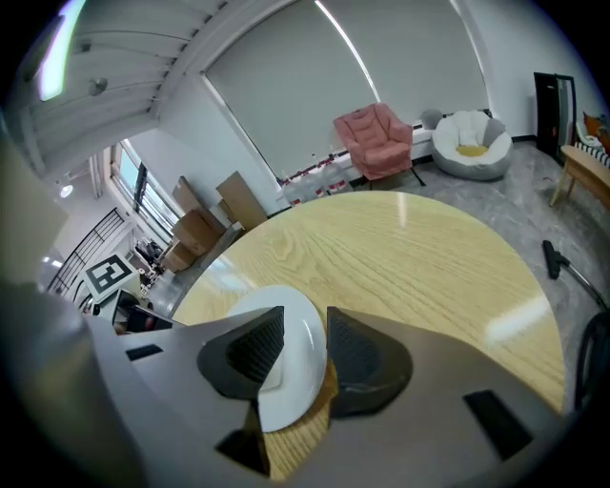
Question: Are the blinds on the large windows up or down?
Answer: The blinds are pulled down.

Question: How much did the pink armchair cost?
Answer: Can't tell from the photo.

Question: As seen in the photo, which lies farther from the camera: the pink armchair at column 376, row 139 or the spot at pixel column 217, row 251?
Answer: The spot at pixel column 217, row 251.

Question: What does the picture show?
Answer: A gripper reaches over a white plate on a round wooden table, in a room with a pink armchair, a grey and white bean bag-style seat, cardboard boxes and large windows with blinds.

